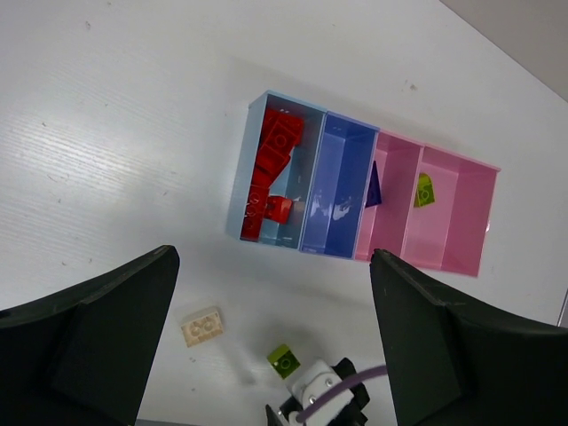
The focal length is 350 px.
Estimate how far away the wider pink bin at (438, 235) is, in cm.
54.1
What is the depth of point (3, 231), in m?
0.357
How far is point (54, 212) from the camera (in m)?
0.372
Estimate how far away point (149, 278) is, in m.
0.120
